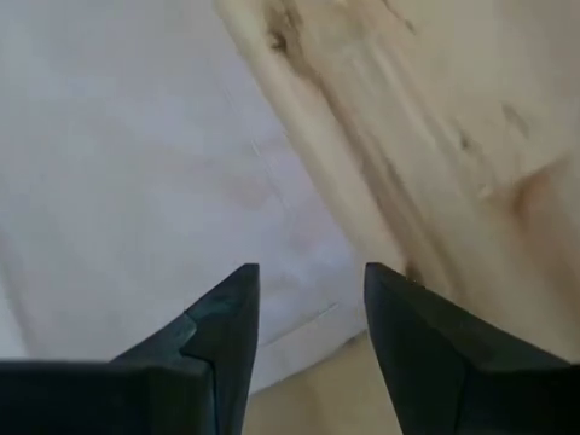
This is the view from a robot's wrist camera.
depth reading for point (x=213, y=186) (m): 0.148
point (x=150, y=88) vs point (x=436, y=360) nearer: point (x=436, y=360)
point (x=85, y=135) range from camera (m): 0.151
sensor-to-point (x=93, y=154) distance (m): 0.150
